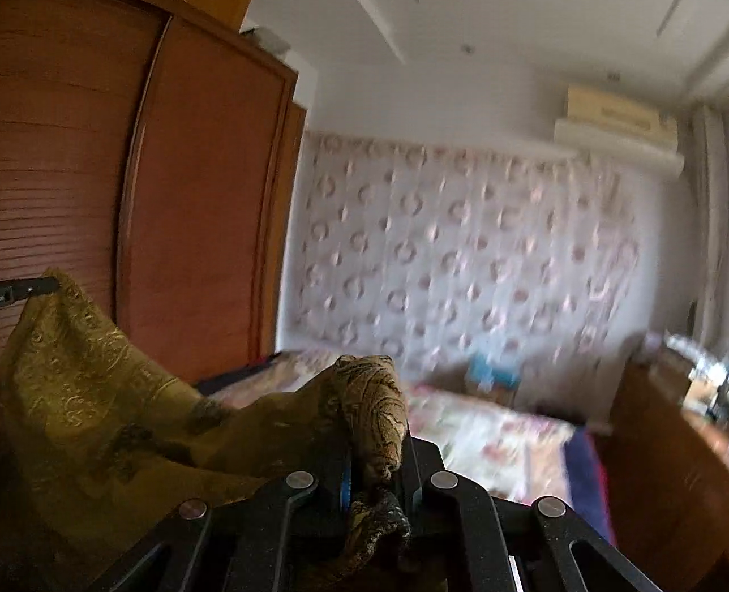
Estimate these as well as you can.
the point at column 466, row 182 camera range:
2.062m
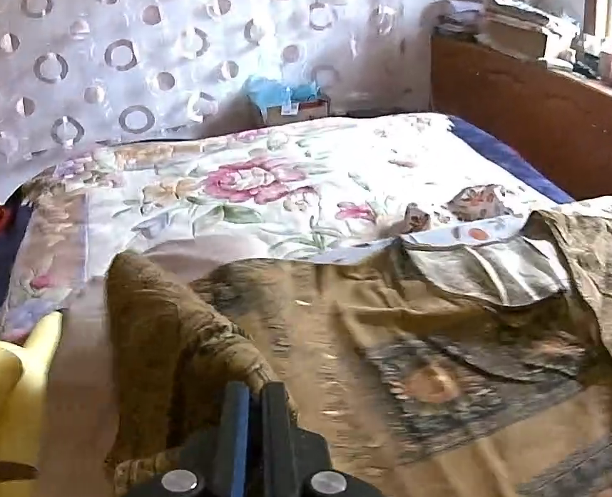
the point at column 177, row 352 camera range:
0.157m
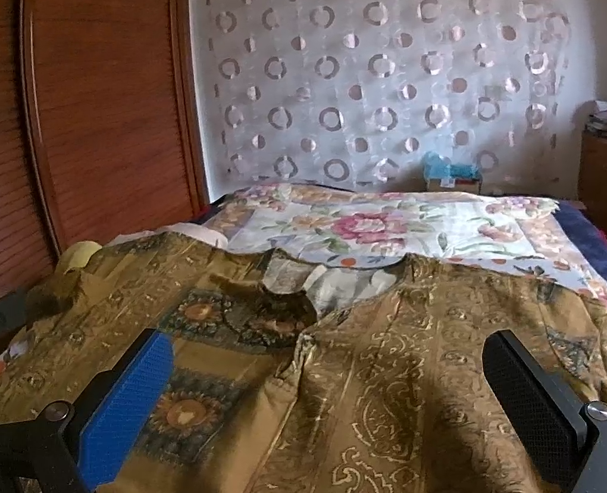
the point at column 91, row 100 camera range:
0.895m
